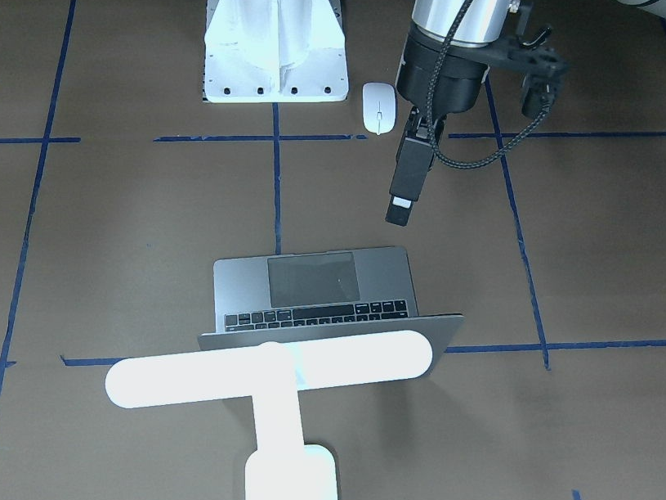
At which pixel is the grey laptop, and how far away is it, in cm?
(263, 299), 86.0 cm
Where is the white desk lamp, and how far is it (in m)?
(294, 489), 0.435 m
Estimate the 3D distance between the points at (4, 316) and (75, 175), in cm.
26.3
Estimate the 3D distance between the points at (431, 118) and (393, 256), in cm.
42.1
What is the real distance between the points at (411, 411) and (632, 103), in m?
0.75
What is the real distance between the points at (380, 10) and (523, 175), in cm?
45.1
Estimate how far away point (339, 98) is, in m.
1.03
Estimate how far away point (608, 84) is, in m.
1.08
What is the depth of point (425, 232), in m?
0.93
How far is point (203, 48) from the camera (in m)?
1.06
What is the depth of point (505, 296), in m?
0.89
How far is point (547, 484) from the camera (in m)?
0.78
